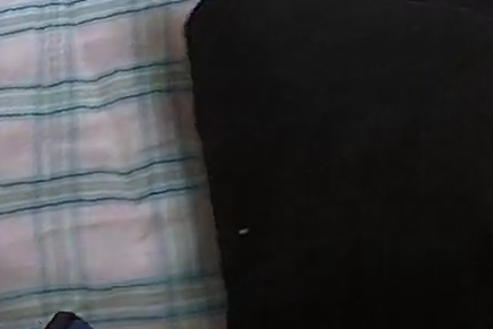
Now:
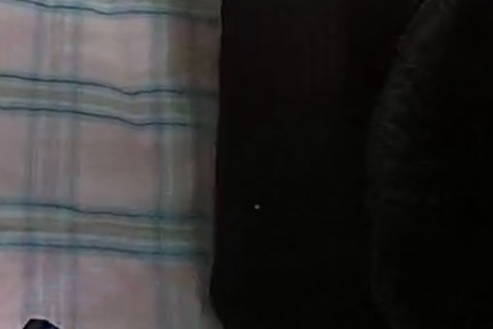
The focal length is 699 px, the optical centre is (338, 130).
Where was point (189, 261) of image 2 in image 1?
[203, 316]
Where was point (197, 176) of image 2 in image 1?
[198, 235]
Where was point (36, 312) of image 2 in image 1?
out of view
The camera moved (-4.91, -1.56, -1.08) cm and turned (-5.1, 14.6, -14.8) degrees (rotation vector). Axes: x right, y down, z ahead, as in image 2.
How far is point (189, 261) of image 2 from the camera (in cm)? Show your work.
Same point in image 1: (203, 316)
Lens distortion: too large to triangulate
Depth by eye ≈ 16.9 cm
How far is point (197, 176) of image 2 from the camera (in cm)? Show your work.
Same point in image 1: (198, 235)
Lens distortion: small
Corrected for the turn = (198, 235) rotated by (5.1, -14.6, 14.8) degrees = (-15, 112)
Disparity in x = -15 − 197 = -212 px
Pixels from centre = -15 − 338 = -353 px
Depth = (focal length × move right − pixels from centre × move ahead) ÷ disparity = (699 × (-4.91) − (-353) × (-1.08)) ÷ (-212) = (-3432.09 − 381.24) ÷ (-212) = -3813.33 ÷ (-212) = 18.0 cm
